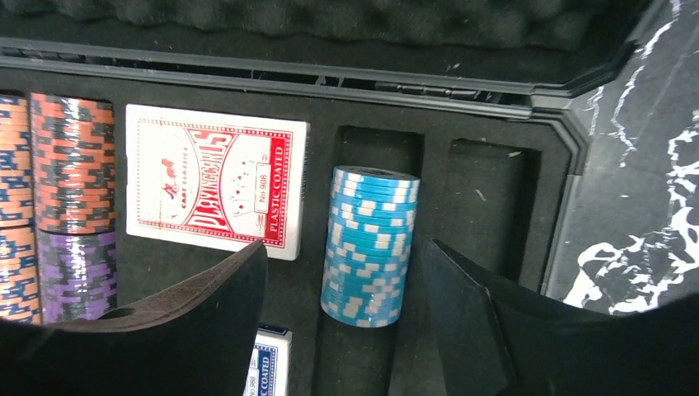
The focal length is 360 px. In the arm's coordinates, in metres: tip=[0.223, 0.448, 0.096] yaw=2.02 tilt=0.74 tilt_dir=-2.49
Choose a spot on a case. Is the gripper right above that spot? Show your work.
Case: at (445, 113)
Where the gripper would land: (348, 243)
Offset right in the image ≈ 0.040 m
Offset up in the image ≈ 0.056 m
Image right, in the arm's axes = (cos(yaw), sin(yaw)) = (cos(2.02), sin(2.02)) = (-0.434, 0.901)
Image up, in the arm's axes = (-sin(yaw), cos(yaw)) = (-0.901, -0.434)
Move = offset right * image right + offset up * image up = 0.040 * (-0.434, 0.901) + 0.056 * (-0.901, -0.434) = (-0.068, 0.012) m
Goal = tip + move = (0.223, 0.448) + (-0.068, 0.012) = (0.155, 0.460) m
Distance to move = sqrt((-0.068)^2 + 0.012^2) = 0.069 m
Lined up (within 0.02 m)? 0.069 >= 0.02, so no
